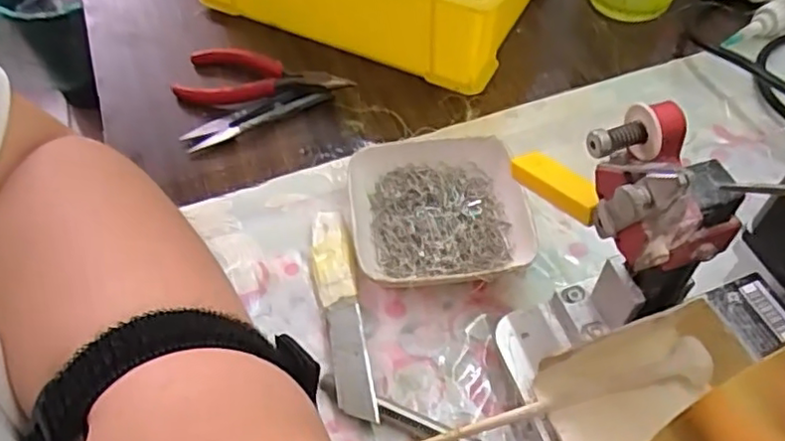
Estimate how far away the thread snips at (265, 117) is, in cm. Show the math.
Edge pixels: (186, 146), (328, 91)
Physical size parallel to the image plane ≈ 9.9 cm
Apparent size = √((328 − 186)² + (146 − 91)²) = 152 px
Focal length ≈ 640 px
Depth = focal length × physical size / apparent size = 640 × 9.9 / 152 = 41.7 cm
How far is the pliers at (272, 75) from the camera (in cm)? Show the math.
Edge pixels: (176, 98), (352, 82)
Physical size parallel to the image plane ≈ 11.9 cm
Apparent size = √((352 − 176)² + (98 − 82)²) = 177 px
Depth = focal length × physical size / apparent size = 640 × 11.9 / 177 = 43.0 cm
